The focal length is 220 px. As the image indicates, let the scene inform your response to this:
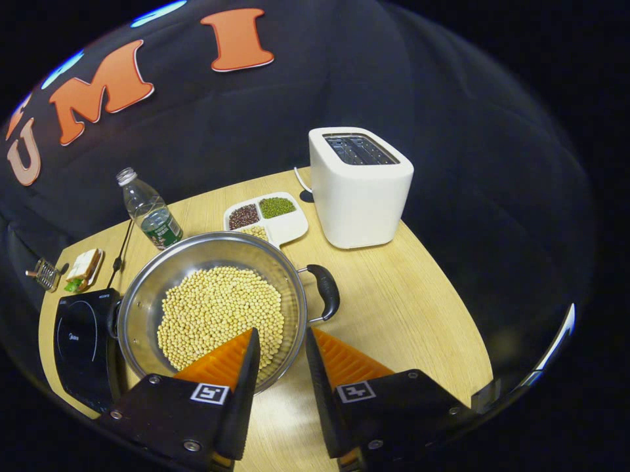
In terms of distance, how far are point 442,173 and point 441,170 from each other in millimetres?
13

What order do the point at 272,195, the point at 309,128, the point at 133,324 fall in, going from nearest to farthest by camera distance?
the point at 133,324 < the point at 272,195 < the point at 309,128

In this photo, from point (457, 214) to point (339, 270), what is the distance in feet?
1.788

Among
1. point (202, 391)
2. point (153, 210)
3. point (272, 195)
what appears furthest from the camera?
point (272, 195)

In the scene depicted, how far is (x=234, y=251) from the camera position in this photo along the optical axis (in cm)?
30.4

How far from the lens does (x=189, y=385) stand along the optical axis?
54 millimetres

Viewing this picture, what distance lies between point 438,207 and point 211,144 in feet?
2.487

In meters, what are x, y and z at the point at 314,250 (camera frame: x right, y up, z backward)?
(-0.001, -0.027, -0.356)

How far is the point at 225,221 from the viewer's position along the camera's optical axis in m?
0.407

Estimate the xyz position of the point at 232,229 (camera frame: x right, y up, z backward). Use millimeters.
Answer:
(-166, 17, -401)

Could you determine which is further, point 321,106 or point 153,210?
point 321,106

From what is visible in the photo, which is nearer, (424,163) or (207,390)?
(207,390)

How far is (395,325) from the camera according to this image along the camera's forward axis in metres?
0.246

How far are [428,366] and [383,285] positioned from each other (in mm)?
155

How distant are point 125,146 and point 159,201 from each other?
0.375 m

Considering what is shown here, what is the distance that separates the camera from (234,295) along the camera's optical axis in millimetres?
291

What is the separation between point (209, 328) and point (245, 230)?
0.710ft

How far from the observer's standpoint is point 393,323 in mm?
249

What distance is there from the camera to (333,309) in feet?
0.732

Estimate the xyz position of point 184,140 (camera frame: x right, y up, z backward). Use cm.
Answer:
(-35.0, 31.3, -44.8)

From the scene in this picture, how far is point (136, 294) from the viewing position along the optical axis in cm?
21.7

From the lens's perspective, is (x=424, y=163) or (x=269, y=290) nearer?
(x=269, y=290)

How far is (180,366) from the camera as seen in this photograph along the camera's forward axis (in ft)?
0.623
